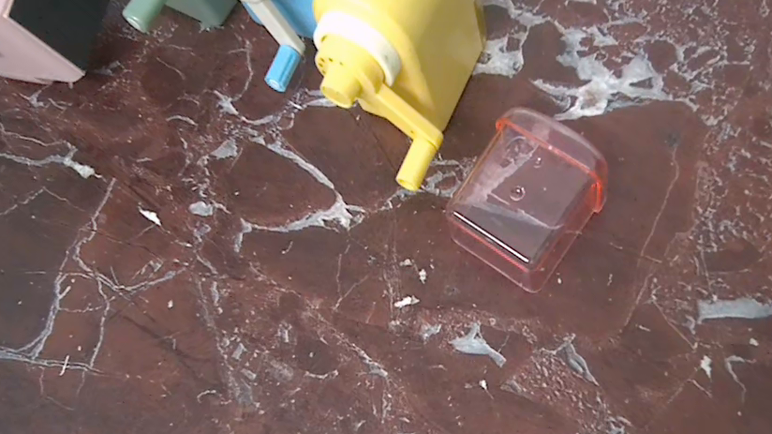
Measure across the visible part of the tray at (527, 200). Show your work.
Actual size ~ 5.4 cm
Edges: (476, 160), (580, 232)
Size in pixels = sqrt((580 - 476)**2 + (232 - 160)**2) = 126 px
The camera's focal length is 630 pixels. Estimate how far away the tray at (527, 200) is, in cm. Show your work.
Distance = focal length * actual size / size in pixels = 630 * 5.4 / 126 = 27.0 cm
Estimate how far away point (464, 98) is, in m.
0.317
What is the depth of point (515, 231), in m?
0.268
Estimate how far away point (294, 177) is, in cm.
31.9
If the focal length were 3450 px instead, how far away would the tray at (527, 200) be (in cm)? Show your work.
Distance = focal length * actual size / size in pixels = 3450 * 5.4 / 126 = 147.9 cm
